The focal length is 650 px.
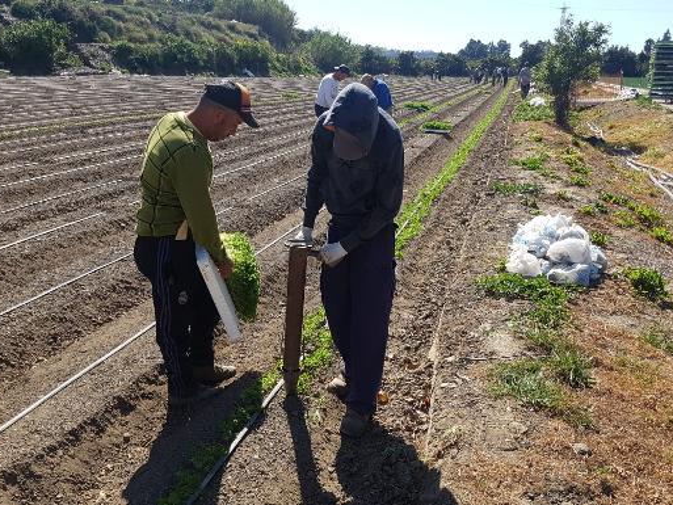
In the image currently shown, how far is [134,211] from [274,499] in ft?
21.1

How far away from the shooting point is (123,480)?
3.80 metres

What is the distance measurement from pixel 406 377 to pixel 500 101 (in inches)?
1307

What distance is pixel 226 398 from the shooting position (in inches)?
178

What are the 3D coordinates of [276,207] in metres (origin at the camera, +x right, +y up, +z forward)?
(-0.92, 0.68, 9.98)

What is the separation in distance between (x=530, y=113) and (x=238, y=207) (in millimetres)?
18189

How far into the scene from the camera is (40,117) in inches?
728

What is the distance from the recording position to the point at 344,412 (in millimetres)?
4372

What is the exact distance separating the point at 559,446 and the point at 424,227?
5.79 m

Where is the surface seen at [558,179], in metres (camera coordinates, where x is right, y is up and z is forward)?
(3.84, 1.27, 11.39)

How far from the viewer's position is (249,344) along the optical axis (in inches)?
215

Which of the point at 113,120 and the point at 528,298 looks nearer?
the point at 528,298

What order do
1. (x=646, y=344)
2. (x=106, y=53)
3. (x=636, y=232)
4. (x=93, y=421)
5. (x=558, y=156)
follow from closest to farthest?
(x=93, y=421) < (x=646, y=344) < (x=636, y=232) < (x=558, y=156) < (x=106, y=53)

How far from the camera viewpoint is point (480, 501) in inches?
128

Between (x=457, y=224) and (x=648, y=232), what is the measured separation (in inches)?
103

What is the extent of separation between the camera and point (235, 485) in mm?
3670

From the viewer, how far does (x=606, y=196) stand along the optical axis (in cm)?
1024

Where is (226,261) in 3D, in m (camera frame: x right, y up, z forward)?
(-0.66, -0.05, 3.89)

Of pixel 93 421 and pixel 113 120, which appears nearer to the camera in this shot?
pixel 93 421

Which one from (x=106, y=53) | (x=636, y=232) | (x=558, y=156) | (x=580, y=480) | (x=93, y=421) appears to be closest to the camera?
(x=580, y=480)

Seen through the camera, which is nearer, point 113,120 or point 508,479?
point 508,479

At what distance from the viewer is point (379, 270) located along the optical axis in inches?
146

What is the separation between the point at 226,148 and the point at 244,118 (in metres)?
11.6
